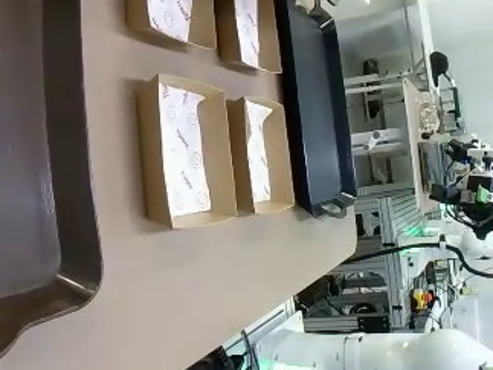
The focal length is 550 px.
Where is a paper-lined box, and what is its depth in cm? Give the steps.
Pixel: (185, 130)
Edges: (180, 78), (192, 227)
Apparent size = sqrt((192 - 180)^2 + (227 - 78)^2) = 149 px
Actual size: about 15.8 cm
Depth = focal length * actual size / apparent size = 550 * 15.8 / 149 = 58.3 cm
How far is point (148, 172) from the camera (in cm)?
50.1
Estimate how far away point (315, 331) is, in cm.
258.6
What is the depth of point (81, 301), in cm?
36.6
